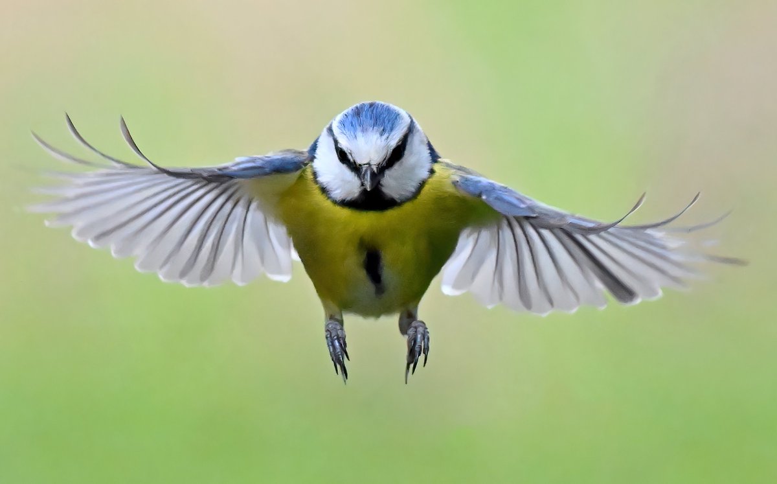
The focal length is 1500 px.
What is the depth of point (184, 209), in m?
0.383
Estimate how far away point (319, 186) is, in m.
0.354
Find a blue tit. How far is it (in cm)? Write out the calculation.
Location: (365, 227)
Endpoints: (44, 189), (735, 260)
Apparent size = sqrt((735 - 44)^2 + (260 - 189)^2) = 695 px
Physical size ≈ 17.0 cm
Distance = focal length * physical size / apparent size = 1500 * 17.0 / 695 = 36.7 cm
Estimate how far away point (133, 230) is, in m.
0.382
